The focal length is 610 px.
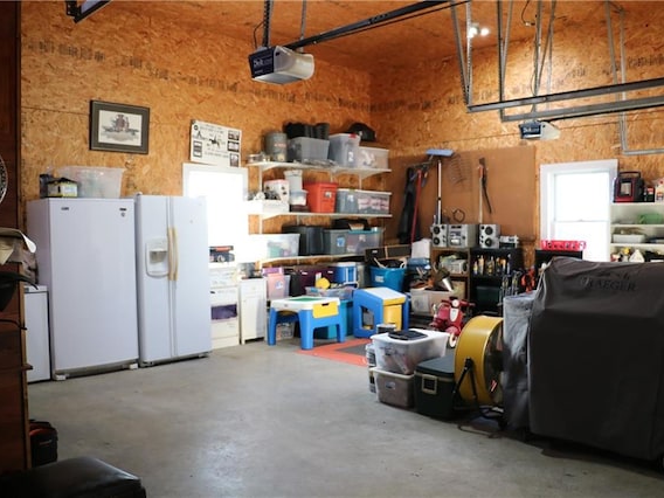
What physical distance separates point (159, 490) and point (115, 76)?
503cm

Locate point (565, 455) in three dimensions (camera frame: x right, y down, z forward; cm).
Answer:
(156, 138, 408)

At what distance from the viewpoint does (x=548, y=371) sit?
409cm

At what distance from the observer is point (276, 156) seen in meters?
8.29

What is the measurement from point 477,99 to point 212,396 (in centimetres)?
583

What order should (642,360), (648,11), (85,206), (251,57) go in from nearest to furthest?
(642,360) < (251,57) < (85,206) < (648,11)

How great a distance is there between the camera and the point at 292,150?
28.2ft

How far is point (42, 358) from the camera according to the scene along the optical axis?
5.98m

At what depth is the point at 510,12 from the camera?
249 inches

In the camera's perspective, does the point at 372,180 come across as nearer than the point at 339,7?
No

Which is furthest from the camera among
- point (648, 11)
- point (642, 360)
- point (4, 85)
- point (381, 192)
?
point (381, 192)

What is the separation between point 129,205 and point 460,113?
5063 millimetres

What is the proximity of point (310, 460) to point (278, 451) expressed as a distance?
0.26 meters

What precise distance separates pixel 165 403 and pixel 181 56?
4.41 meters

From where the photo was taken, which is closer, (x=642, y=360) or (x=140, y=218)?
(x=642, y=360)

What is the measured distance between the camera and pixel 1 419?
2832 mm

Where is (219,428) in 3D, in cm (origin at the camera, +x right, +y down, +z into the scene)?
(-86, 138, 465)

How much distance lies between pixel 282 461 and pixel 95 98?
477 cm

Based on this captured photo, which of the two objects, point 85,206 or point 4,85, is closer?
point 4,85

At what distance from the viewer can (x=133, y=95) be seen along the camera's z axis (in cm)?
712

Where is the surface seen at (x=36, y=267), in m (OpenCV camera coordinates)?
(-2.98, 0.18, 6.13)

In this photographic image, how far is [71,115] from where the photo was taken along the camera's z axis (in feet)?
21.8

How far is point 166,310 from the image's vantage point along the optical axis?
6727mm
